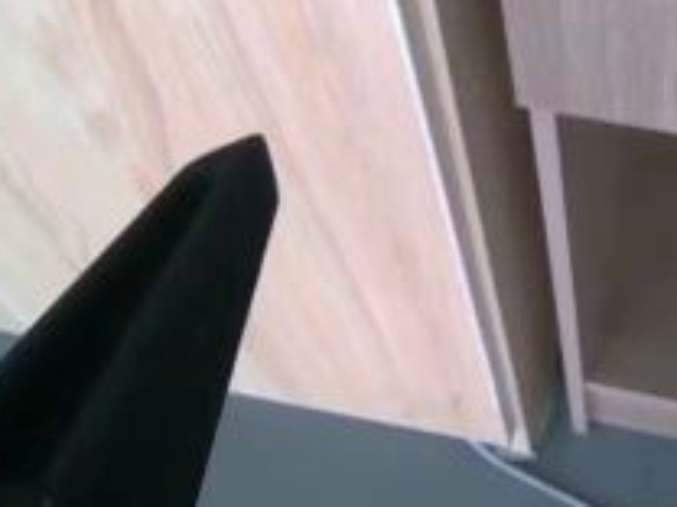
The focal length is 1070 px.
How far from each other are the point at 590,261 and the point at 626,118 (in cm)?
30.3

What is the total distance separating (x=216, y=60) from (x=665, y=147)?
60.1 centimetres

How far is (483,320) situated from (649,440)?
36.4 cm

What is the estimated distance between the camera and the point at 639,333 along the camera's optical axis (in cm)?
95.4

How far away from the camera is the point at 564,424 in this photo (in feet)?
3.501

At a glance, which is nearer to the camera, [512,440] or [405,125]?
[405,125]

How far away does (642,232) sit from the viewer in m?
0.995

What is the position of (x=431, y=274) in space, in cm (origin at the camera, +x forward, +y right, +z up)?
(71.4, 6.4, -1.5)

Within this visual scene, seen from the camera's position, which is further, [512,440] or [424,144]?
[512,440]

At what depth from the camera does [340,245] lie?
2.356ft

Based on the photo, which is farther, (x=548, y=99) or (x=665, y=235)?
(x=665, y=235)

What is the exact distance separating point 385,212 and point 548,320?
1.001ft

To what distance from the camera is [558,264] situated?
0.749 metres

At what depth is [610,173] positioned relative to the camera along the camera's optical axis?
2.704ft

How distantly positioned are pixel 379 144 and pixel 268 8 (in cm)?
11.0

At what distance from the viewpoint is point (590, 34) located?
49.2 cm

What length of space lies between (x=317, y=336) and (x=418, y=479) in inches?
11.04

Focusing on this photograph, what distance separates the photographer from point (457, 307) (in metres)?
0.747

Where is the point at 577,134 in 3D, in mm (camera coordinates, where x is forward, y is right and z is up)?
(661, 152, 75)

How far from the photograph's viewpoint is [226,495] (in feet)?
3.676

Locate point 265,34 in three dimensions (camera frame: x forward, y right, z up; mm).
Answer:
(536, -33, 107)
